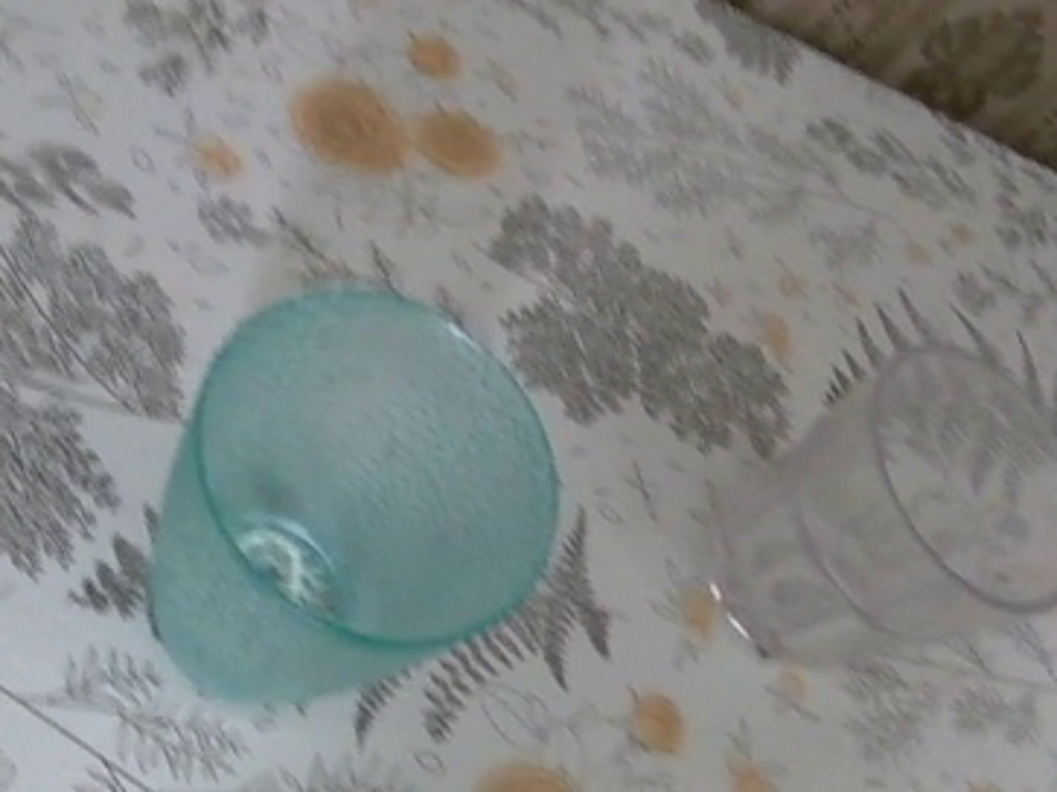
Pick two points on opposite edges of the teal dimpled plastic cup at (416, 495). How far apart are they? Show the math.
Actual span ≈ 7.9 cm
Endpoints: (167, 495), (557, 495)
Apparent span = 557 − 167 = 390 px
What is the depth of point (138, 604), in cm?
29.1
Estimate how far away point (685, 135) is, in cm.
46.5
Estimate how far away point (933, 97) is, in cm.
57.4
